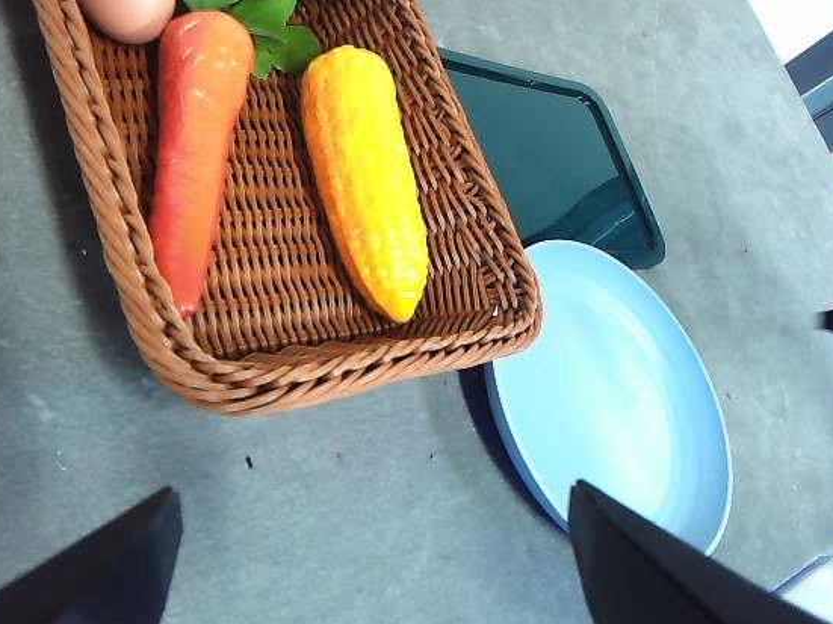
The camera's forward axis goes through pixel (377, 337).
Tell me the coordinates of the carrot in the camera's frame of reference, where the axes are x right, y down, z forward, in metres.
(-0.072, -0.119, 0.290)

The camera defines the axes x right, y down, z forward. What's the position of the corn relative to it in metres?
(-0.012, -0.106, 0.321)

